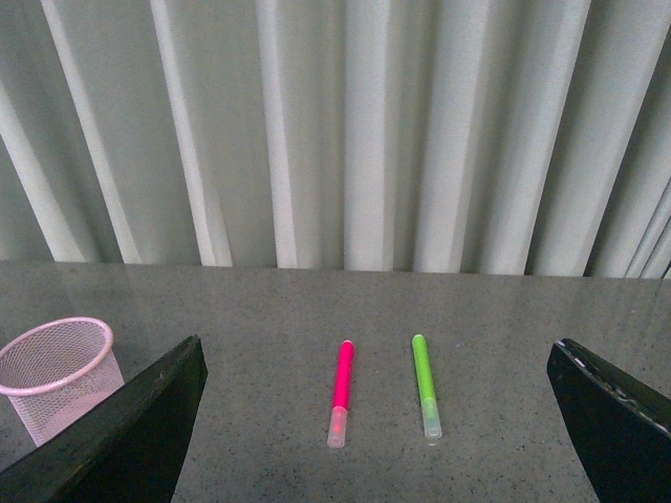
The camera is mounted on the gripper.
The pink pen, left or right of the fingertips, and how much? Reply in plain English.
Estimate: 0.001 m left.
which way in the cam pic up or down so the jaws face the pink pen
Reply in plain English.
That's a move down.
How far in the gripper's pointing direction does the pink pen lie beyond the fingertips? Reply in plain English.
Approx. 0.240 m.
